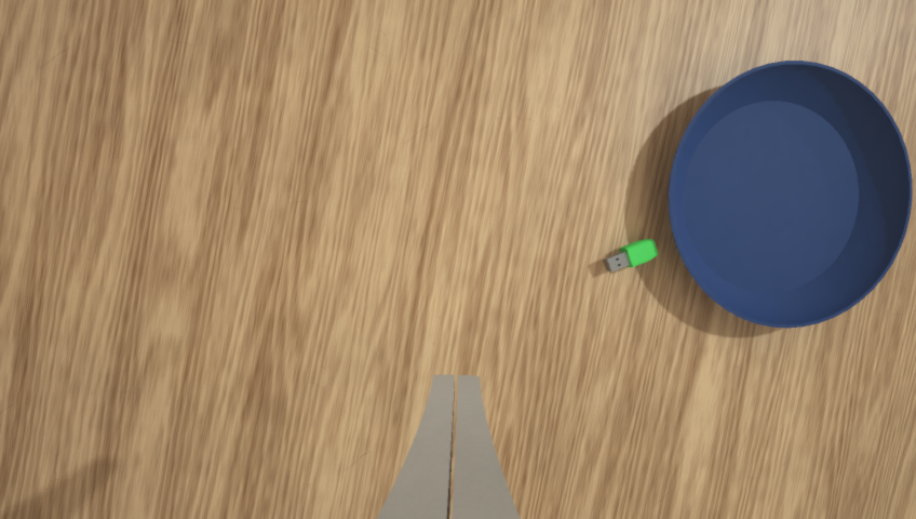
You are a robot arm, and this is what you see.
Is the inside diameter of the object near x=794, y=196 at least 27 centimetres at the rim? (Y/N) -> N
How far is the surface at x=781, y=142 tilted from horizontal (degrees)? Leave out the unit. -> 0
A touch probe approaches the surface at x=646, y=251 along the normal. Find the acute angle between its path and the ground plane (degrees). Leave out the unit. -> 86
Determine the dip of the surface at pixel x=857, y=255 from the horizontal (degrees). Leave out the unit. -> 40
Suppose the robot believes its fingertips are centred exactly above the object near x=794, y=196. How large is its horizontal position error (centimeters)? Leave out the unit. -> 22
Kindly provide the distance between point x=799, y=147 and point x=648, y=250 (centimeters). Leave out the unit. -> 12
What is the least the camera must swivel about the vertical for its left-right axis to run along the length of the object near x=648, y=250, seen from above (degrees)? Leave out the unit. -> 21
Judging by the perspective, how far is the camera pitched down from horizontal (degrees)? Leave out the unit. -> 82
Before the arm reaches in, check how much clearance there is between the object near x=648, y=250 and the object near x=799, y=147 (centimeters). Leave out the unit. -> 1
